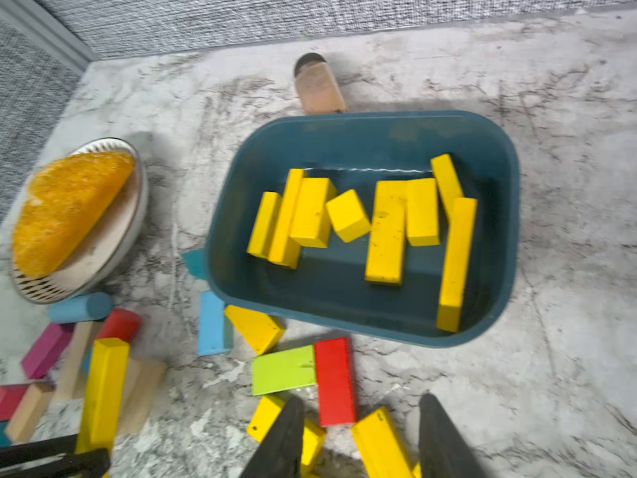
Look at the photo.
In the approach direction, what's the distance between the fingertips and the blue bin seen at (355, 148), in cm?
The blue bin seen at (355, 148): 23.6 cm.
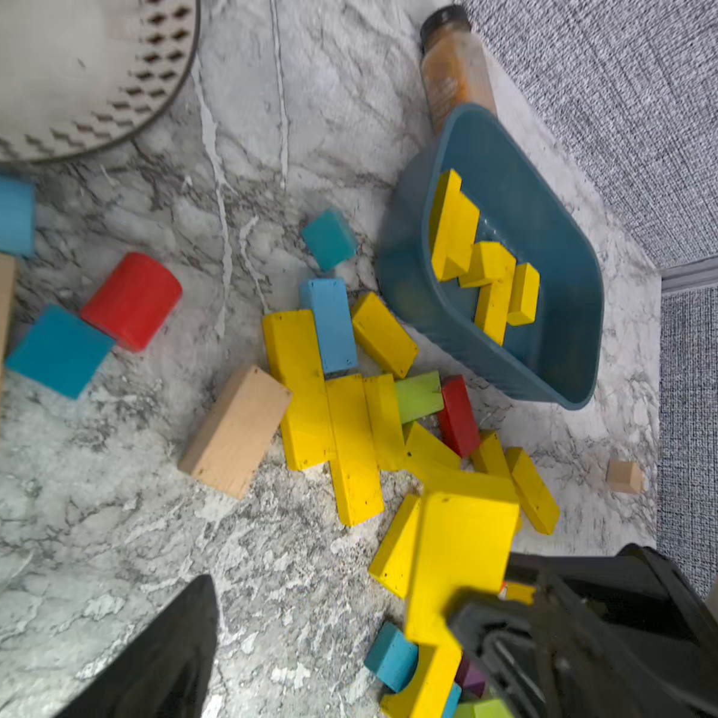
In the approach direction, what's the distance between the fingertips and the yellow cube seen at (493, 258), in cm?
The yellow cube seen at (493, 258): 28.2 cm.
